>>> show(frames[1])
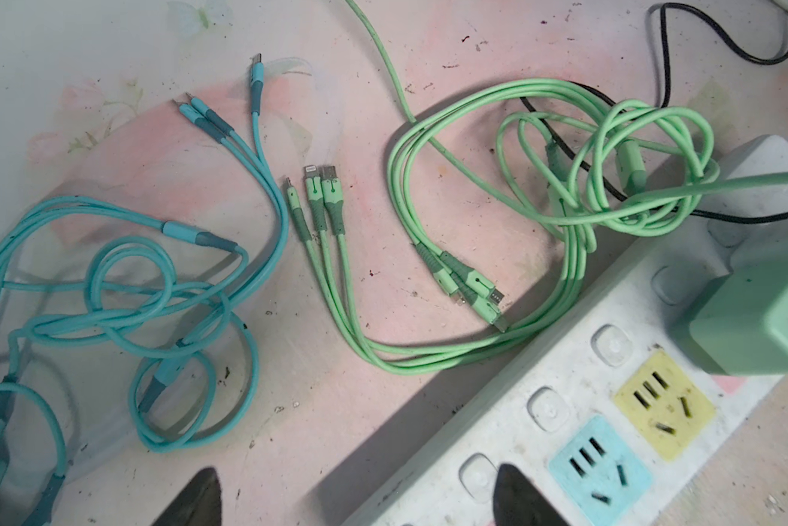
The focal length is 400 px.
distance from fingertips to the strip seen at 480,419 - 0.109 metres
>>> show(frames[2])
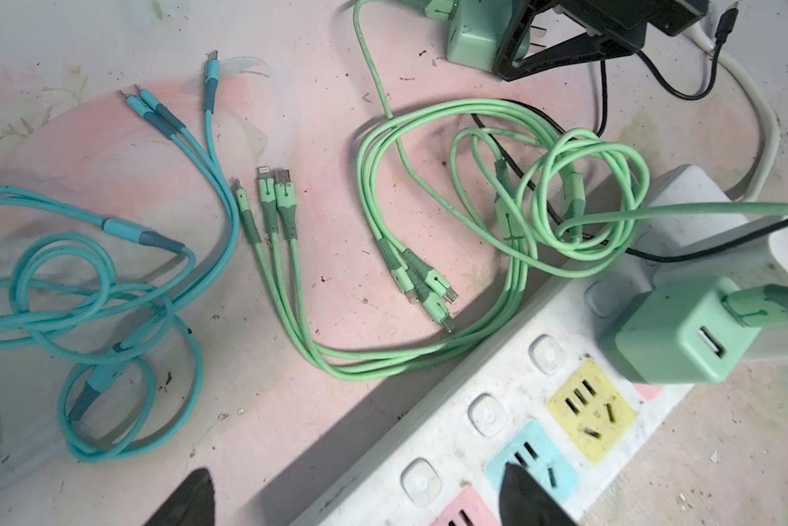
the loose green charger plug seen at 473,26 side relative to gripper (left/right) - right
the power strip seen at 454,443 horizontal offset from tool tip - right 0.048 metres
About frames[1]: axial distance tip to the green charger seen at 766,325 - 0.057 metres
